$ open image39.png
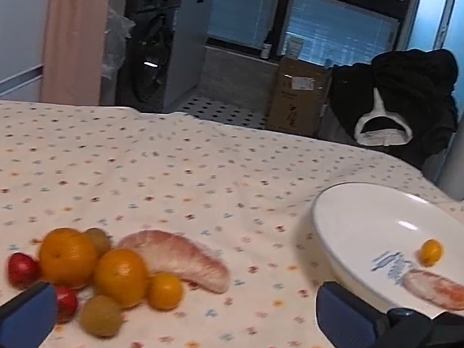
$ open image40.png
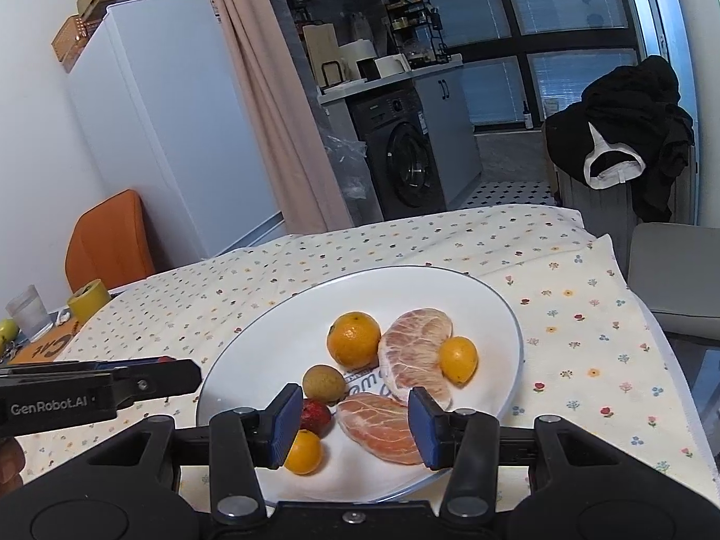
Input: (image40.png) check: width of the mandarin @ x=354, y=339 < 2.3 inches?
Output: yep
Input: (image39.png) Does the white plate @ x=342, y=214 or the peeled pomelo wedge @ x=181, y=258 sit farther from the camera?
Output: My answer is the white plate.
